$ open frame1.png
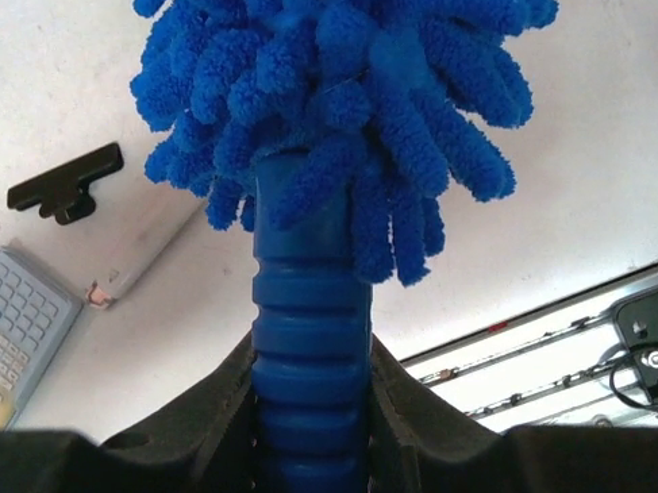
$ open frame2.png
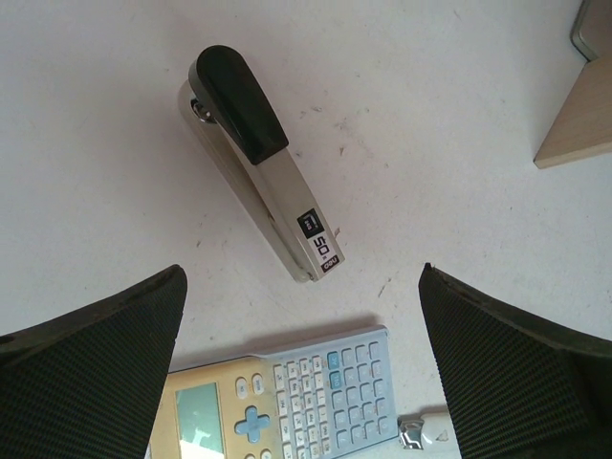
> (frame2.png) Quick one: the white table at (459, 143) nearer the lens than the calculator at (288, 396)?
No.
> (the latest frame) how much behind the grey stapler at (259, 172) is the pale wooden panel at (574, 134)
12.9 cm.
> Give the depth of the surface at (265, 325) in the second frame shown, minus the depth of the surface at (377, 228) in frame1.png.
14.3 cm.
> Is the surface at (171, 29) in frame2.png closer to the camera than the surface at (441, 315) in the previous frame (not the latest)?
Yes.
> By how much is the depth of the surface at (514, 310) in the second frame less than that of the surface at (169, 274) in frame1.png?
28.7 cm.
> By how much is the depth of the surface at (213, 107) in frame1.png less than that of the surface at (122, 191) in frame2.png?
12.3 cm.
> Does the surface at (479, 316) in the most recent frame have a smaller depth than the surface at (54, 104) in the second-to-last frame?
Yes.
